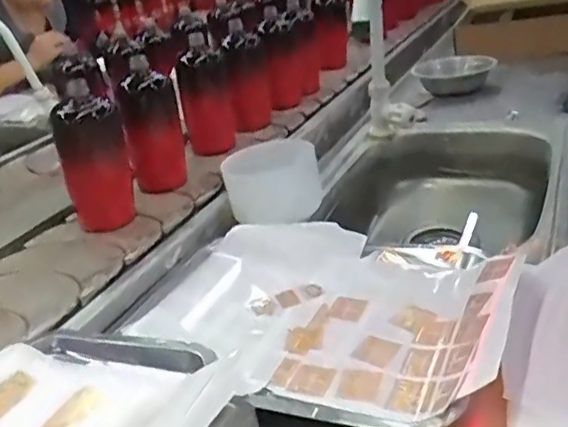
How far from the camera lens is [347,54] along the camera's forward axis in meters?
1.517

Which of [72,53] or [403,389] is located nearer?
[403,389]

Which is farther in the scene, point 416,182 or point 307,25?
point 307,25

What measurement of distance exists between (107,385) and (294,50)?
3.087 feet

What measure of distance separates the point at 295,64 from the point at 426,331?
0.862 meters

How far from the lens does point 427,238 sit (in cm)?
89.2

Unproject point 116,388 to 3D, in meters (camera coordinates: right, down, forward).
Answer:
(-0.131, 0.137, 0.471)

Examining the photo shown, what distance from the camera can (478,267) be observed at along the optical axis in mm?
596

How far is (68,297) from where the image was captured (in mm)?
660

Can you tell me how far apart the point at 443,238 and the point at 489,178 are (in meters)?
0.185

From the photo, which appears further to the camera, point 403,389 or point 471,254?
point 471,254

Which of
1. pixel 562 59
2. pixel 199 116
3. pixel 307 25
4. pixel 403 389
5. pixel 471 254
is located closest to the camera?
pixel 403 389

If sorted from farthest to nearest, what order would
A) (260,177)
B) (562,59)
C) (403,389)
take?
(562,59)
(260,177)
(403,389)

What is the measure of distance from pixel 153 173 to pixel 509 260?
0.540m

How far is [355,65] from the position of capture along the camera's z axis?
152.0cm

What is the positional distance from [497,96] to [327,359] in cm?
101.2

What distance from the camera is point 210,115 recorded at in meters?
1.043

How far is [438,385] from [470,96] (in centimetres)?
105.6

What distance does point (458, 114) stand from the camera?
1.407m

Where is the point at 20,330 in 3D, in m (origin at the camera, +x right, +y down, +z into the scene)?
(-0.269, 0.119, 0.613)

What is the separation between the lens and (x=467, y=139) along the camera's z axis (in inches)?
41.67

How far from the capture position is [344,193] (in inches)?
46.37

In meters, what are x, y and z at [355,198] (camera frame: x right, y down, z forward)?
(0.138, -0.030, 1.173)
